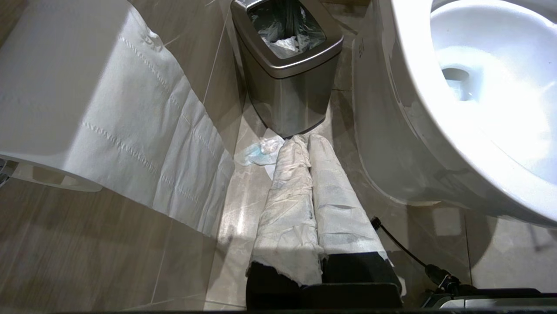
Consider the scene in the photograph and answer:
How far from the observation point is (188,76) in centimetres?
44.2

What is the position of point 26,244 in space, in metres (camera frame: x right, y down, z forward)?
(-0.191, 0.062, 0.209)

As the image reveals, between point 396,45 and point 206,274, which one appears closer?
point 396,45

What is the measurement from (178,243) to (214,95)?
0.981 feet

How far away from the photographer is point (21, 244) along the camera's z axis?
20.5cm

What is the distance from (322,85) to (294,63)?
0.126 metres

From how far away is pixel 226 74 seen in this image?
2.108ft

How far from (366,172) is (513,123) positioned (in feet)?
1.114

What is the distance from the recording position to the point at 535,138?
45.3 centimetres

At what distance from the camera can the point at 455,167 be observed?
342 millimetres

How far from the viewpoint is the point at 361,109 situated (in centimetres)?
74.9

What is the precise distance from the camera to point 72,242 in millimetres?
251

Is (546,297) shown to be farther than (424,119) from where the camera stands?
Yes

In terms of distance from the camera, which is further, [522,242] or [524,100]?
[522,242]

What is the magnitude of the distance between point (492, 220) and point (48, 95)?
0.891 m

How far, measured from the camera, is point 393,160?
2.039 ft

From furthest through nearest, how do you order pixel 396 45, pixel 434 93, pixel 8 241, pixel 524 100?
pixel 524 100, pixel 396 45, pixel 434 93, pixel 8 241

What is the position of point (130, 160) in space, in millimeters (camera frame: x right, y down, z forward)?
(-89, -1, 166)

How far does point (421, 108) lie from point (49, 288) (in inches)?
17.05

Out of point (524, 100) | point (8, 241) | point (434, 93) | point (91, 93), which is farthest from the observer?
point (524, 100)

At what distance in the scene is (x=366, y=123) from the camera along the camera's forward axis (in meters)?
0.717

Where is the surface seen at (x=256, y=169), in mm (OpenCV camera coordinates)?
(-63, 22, 769)

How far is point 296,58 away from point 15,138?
0.474 m
